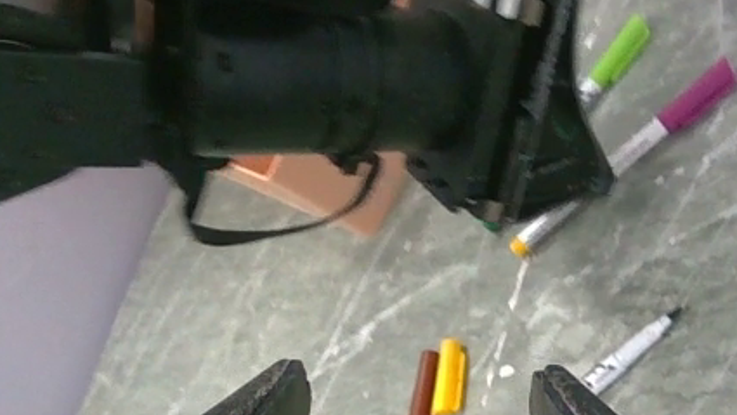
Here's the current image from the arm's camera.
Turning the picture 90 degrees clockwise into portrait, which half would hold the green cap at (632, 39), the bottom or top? Bottom.
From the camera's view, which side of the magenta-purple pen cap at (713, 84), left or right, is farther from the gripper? Right.
